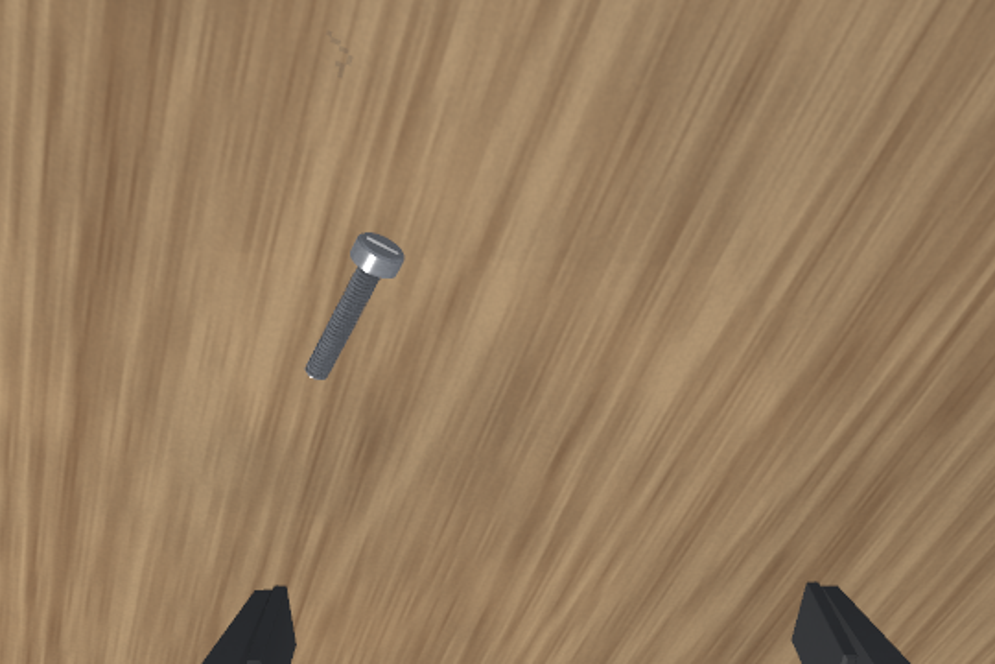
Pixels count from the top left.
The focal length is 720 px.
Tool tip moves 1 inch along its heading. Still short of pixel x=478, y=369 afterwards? No
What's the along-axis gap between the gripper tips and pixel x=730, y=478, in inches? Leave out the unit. 0.4
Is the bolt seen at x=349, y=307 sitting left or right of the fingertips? left
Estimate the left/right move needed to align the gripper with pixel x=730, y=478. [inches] right 1.3
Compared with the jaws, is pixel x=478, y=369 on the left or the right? left
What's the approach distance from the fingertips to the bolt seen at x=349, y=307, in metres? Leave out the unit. 0.006
